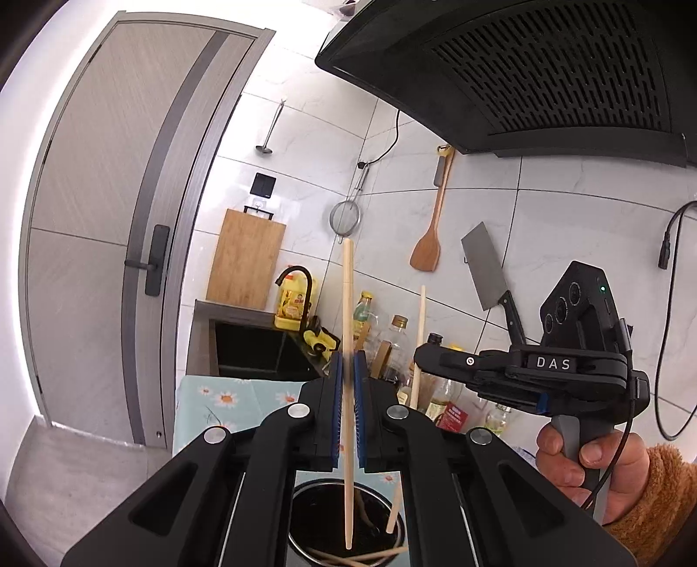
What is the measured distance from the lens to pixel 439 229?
675 millimetres

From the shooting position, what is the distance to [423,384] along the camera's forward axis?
0.54 meters

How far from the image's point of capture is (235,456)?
0.06 metres

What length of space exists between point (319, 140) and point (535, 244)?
95.8 cm

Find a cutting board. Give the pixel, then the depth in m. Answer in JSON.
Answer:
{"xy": [245, 257], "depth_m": 1.008}

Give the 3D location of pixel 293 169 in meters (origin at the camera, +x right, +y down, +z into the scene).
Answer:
(-0.236, -0.509, 1.017)

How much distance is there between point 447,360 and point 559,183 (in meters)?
0.50

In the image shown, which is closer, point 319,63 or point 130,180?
point 319,63

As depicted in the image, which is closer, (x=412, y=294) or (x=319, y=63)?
(x=319, y=63)

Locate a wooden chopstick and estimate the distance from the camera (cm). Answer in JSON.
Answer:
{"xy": [346, 305], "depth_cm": 13.4}

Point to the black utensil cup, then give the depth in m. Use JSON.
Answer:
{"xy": [305, 514], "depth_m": 0.188}

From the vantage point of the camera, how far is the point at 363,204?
1.03 m

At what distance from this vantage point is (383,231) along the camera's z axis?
2.920 ft

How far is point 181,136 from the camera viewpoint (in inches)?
30.57

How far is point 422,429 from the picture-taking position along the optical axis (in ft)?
0.23

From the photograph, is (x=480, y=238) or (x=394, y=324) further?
(x=394, y=324)

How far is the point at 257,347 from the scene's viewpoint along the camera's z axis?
1038 mm

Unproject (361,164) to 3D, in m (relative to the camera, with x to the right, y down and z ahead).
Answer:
(0.047, -0.543, 1.056)

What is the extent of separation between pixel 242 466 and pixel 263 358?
107.6cm

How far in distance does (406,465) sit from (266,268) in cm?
107.4
